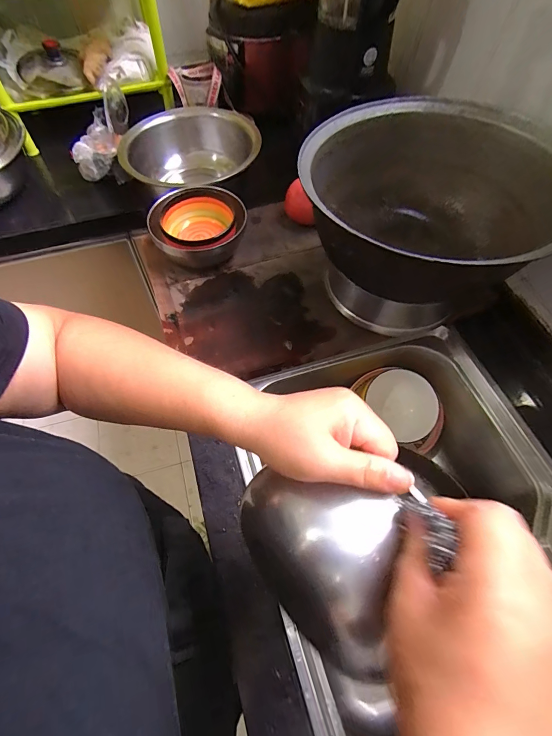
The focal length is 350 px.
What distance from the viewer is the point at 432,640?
14.4 cm

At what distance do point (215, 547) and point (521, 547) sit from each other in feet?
1.282

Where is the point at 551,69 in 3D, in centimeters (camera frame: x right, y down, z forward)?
(36.3, -39.8, 50.8)

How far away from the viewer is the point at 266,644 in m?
0.410

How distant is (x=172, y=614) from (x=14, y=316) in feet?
0.939

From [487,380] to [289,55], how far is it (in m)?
0.882

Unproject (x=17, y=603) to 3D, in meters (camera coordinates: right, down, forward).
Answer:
(-0.125, 0.114, 0.153)

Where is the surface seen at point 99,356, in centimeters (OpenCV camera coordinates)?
(-14.1, -0.9, 26.3)

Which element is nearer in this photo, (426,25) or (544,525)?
(544,525)

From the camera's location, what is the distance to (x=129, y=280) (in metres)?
0.969

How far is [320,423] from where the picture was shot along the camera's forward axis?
21.5cm

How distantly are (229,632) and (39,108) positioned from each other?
4.031ft

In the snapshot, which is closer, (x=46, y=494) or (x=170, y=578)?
(x=46, y=494)

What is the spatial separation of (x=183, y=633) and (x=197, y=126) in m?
0.974

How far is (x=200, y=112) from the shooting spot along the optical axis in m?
0.817

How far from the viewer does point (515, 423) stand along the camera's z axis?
57.5 centimetres

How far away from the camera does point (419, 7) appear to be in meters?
0.694

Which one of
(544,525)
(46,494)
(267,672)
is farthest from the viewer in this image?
(544,525)

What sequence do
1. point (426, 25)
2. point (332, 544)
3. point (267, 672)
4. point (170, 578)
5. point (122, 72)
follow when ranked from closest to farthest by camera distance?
point (332, 544)
point (170, 578)
point (267, 672)
point (426, 25)
point (122, 72)

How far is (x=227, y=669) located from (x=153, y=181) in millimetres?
824

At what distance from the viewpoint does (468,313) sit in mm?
642

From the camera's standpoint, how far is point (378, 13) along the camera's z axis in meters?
0.571
